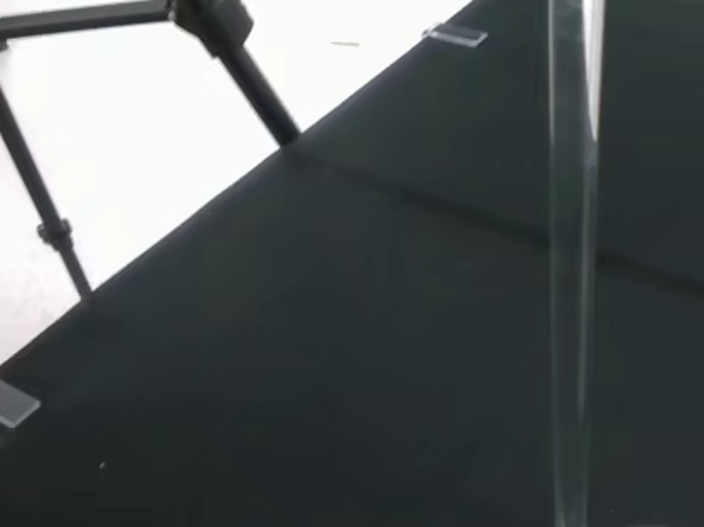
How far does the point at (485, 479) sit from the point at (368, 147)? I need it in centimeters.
28.7 centimeters
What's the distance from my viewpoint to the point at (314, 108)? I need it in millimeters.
1995 millimeters
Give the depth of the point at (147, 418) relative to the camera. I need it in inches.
20.1 inches
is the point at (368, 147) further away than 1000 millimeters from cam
No
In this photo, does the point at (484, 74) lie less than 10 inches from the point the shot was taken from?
No
